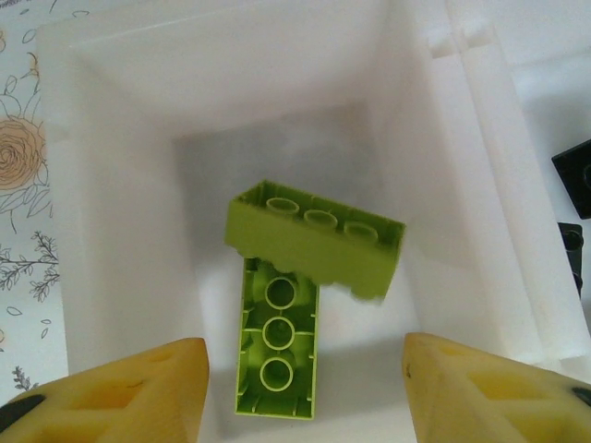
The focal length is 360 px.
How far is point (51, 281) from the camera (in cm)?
17.9
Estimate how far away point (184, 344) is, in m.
0.085
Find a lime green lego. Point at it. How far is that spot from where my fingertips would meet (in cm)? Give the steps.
Where the fingertips would meet: at (305, 353), depth ≈ 9.4 cm
Lime green lego: at (275, 383), depth ≈ 14.3 cm
Ahead = object depth − fingertip depth = 14.3 − 9.4 = 4.9 cm
Right of the fingertips ≈ -1.1 cm
Down from the fingertips ≈ 3.0 cm
Total distance = √(ahead² + right² + down²) = √(4.9² + (-1.1)² + 3.0²) = 5.8 cm
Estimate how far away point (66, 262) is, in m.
0.099
